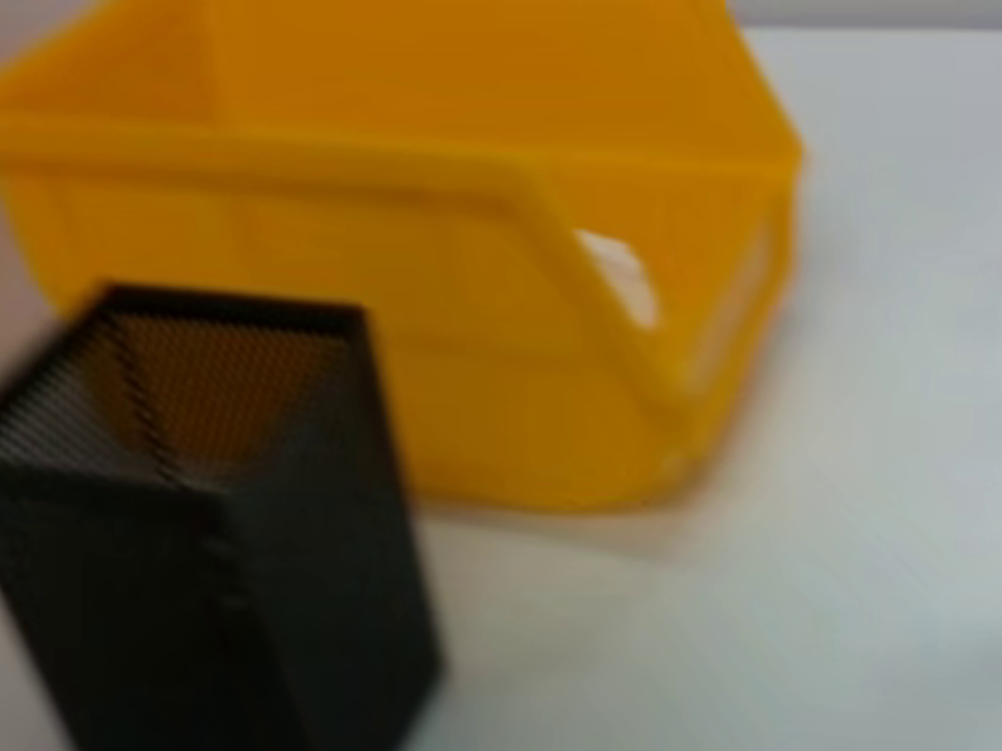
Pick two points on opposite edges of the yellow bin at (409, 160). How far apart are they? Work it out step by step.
Real size ≈ 23.7 cm
Opposite edges: (27, 255), (790, 255)
Size in pixels = 790 - 27 = 763 px
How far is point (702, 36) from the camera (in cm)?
44.9
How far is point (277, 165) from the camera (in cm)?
38.0
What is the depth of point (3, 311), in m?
0.54
